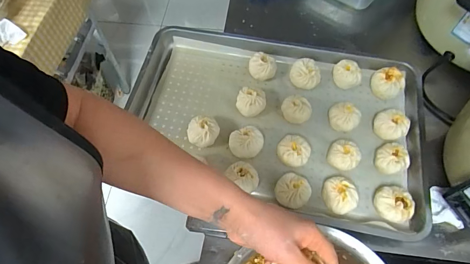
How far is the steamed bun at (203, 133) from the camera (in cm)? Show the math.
Opposite edges: (186, 130), (219, 130)
Physical size ≈ 6.6 cm
Size in pixels = 219 - 186 = 33 px
Focal length ≈ 320 px
Distance from the camera = focal length * physical size / size in pixels = 320 * 6.6 / 33 = 64.0 cm
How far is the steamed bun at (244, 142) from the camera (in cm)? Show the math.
Opposite edges: (228, 142), (263, 142)
Physical size ≈ 7.0 cm
Size in pixels = 263 - 228 = 35 px
Distance from the camera = focal length * physical size / size in pixels = 320 * 7.0 / 35 = 64.0 cm
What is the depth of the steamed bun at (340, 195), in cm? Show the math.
Opposite edges: (340, 176), (340, 215)
Physical size ≈ 7.0 cm
Size in pixels = 215 - 176 = 39 px
Distance from the camera = focal length * physical size / size in pixels = 320 * 7.0 / 39 = 57.4 cm
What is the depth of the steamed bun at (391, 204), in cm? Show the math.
Opposite edges: (373, 204), (415, 204)
Physical size ≈ 7.4 cm
Size in pixels = 415 - 373 = 42 px
Distance from the camera = focal length * physical size / size in pixels = 320 * 7.4 / 42 = 56.4 cm
